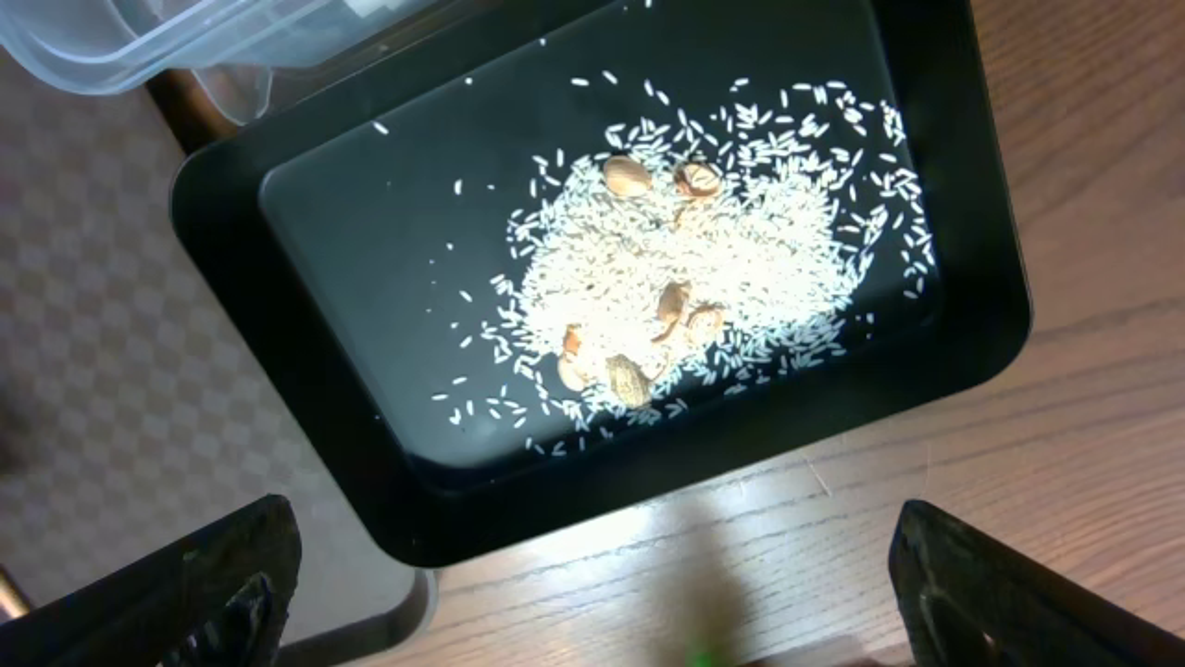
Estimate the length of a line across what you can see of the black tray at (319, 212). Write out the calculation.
Actual span ~ 26.9 cm
Edges: (259, 357), (989, 111)
Span in the image = sqrt((989 - 259)**2 + (357 - 111)**2) = 770 px
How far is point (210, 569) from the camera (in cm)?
7.4
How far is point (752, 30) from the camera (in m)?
0.218
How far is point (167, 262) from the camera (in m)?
0.256
